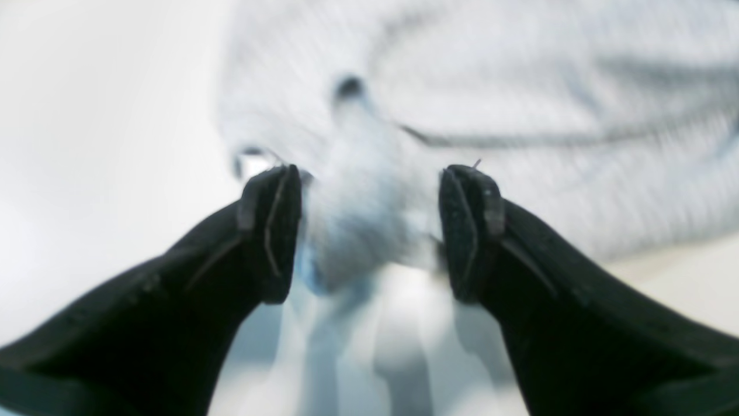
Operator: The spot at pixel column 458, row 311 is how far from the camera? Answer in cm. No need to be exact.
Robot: The spot at pixel column 458, row 311 sits about 15 cm away.
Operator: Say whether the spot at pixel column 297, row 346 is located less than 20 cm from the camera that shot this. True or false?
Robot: true
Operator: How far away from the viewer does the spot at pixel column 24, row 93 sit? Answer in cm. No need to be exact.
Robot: It's about 18 cm away.
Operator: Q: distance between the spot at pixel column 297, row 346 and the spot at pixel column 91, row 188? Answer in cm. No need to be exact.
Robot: Straight line: 14 cm.
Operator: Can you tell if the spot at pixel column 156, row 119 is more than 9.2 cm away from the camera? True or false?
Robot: true
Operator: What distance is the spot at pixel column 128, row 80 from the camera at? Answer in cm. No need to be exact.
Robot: I'd estimate 17 cm.
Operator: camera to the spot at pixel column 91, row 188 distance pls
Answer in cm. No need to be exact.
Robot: Around 17 cm.
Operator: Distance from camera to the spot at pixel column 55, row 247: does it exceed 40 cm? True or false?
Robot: false
